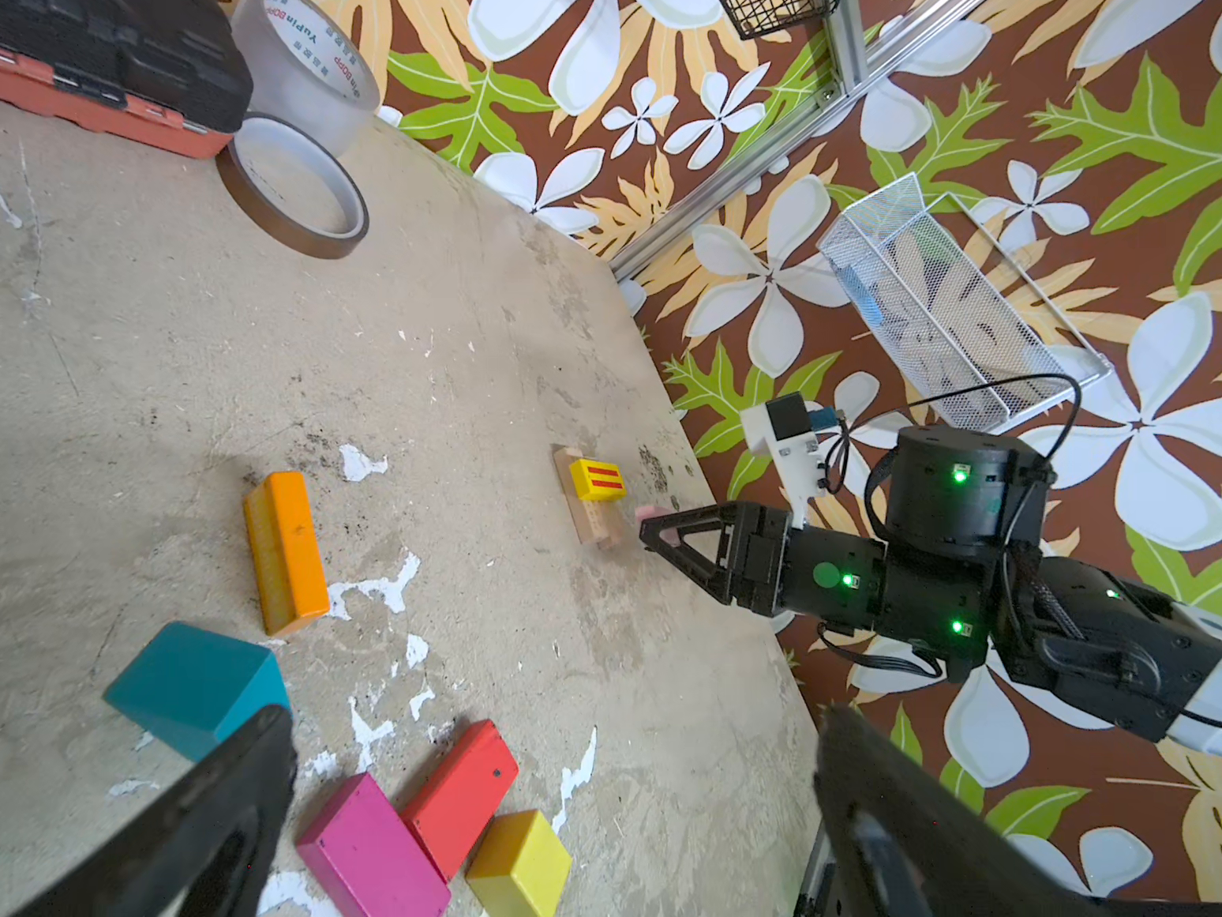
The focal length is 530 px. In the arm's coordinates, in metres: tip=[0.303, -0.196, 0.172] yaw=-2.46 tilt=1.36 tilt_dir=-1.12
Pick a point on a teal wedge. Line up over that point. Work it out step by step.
Teal wedge: pixel (194, 687)
Spot straight below the gripper: (180, 871)
Offset right in the image ≈ -0.024 m, ignoring height (the point only appears right of the landing spot because of the viewpoint)
Offset up in the image ≈ 0.042 m
Image right, in the arm's axes = (cos(yaw), sin(yaw)) = (cos(-2.46), sin(-2.46)) = (-0.777, -0.630)
Image up, in the arm's axes = (-sin(yaw), cos(yaw)) = (0.630, -0.777)
Move = offset right × image right + offset up × image up = -0.024 × (-0.777, -0.630) + 0.042 × (0.630, -0.777) = (0.045, -0.018) m
Target = tip + move = (0.303, -0.196) + (0.045, -0.018) = (0.348, -0.214) m
Length of the move = √(0.045² + (-0.018)²) = 0.048 m
Already lined up (within 0.02 m)? 0.048 ≥ 0.02, so no
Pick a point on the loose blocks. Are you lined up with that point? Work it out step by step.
Loose blocks: pixel (461, 793)
Spot straight below the gripper: (180, 871)
Offset right in the image ≈ 0.098 m
Offset up in the image ≈ 0.035 m
Image right, in the arm's axes = (cos(yaw), sin(yaw)) = (cos(-2.46), sin(-2.46)) = (-0.777, -0.630)
Image up, in the arm's axes = (-sin(yaw), cos(yaw)) = (0.630, -0.777)
Move = offset right × image right + offset up × image up = 0.098 × (-0.777, -0.630) + 0.035 × (0.630, -0.777) = (-0.054, -0.089) m
Target = tip + move = (0.303, -0.196) + (-0.054, -0.089) = (0.249, -0.285) m
Length of the move = √((-0.054)² + (-0.089)²) = 0.104 m
Lined up (within 0.02 m)? 0.104 ≥ 0.02, so no
